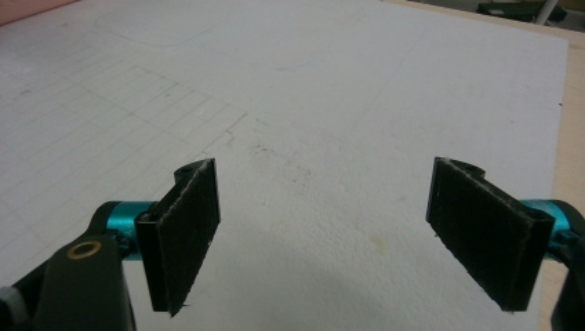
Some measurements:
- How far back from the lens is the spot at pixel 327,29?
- 32.1 cm or so.
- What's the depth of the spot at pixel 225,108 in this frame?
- 23.4 cm or so.
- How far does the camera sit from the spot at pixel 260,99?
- Its depth is about 24.0 cm.
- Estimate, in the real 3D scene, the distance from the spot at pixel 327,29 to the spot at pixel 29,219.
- I'd say 29.9 cm.
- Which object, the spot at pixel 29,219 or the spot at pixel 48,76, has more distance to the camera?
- The spot at pixel 48,76 is further.
